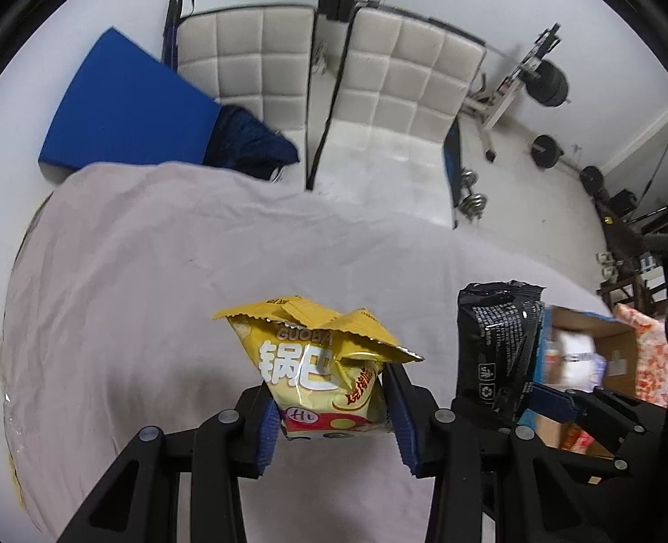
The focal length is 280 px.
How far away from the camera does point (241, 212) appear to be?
0.329 metres

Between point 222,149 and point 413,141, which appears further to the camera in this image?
point 413,141

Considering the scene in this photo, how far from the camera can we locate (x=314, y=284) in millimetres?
314

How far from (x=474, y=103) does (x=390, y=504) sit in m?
2.185

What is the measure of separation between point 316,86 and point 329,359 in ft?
5.456

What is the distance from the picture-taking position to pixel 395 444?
0.268 metres

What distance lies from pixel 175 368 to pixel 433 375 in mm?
302

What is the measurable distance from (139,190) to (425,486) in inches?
21.72

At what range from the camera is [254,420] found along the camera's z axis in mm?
72

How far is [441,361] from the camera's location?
0.307m

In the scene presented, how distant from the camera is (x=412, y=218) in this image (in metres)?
0.359

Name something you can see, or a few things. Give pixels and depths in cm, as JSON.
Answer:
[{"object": "sheeted bed", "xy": [130, 278], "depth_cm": 27.7}, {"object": "rice-cracker packet", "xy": [321, 362], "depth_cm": 9.3}]

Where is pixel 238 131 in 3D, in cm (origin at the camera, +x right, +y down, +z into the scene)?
(-25.8, -38.5, 64.9)

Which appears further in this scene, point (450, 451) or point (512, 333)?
point (512, 333)

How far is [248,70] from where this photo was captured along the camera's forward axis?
1.914 feet

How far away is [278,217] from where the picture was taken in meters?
0.333

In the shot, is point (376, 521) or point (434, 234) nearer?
point (376, 521)

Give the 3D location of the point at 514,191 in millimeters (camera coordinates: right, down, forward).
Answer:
(1161, -537, 1453)
